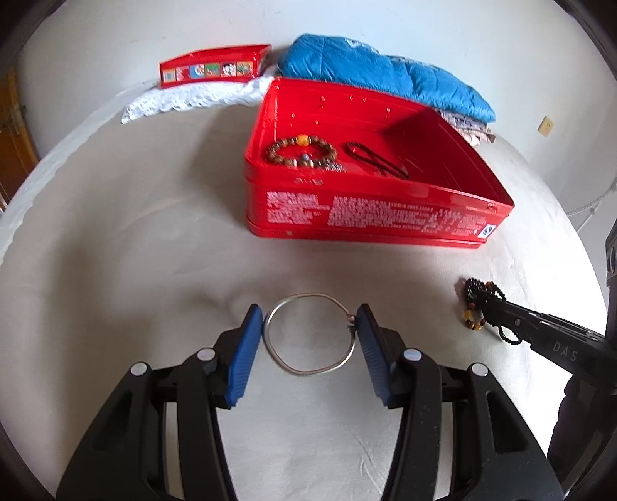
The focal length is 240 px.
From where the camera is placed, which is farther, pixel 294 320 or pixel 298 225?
pixel 298 225

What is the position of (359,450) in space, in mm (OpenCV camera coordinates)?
(30, 119, 104)

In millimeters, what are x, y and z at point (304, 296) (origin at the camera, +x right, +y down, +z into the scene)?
(-4, 29, 159)

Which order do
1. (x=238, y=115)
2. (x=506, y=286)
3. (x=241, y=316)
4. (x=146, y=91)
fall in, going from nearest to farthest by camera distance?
(x=241, y=316), (x=506, y=286), (x=238, y=115), (x=146, y=91)

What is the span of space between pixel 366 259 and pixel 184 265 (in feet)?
0.464

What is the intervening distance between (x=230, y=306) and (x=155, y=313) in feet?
0.184

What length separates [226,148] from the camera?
250 mm

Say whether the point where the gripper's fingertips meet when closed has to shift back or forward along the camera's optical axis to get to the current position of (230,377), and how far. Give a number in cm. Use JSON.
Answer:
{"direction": "back", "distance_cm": 6.1}

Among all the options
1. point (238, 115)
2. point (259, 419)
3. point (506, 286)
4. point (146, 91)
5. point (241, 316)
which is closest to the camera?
point (259, 419)

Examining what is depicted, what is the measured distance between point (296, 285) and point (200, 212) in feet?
0.352

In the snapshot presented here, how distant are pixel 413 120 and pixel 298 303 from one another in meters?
0.335

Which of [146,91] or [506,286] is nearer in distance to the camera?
[506,286]

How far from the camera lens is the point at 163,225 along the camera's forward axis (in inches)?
6.99

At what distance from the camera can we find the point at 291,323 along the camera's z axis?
5.84 inches

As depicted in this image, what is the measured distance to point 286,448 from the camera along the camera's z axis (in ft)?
0.335

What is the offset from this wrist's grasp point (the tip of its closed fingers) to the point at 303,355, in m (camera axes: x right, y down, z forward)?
(-0.004, 0.028, 0.007)

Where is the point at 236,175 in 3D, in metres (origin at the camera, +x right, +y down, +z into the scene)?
(-0.074, -0.079, 0.223)

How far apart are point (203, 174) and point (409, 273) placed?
220 mm

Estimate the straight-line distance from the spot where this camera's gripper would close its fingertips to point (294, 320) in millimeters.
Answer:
23

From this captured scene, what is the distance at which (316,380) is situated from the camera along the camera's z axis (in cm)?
12.9

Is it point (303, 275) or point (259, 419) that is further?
point (303, 275)

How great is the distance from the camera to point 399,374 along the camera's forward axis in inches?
2.77

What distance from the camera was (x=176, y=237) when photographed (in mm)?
173

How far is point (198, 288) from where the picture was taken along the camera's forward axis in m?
0.152

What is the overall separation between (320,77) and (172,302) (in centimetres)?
41.3

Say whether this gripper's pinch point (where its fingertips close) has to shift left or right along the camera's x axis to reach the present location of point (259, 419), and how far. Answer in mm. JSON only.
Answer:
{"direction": "left", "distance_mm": 29}

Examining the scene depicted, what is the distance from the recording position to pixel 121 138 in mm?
263
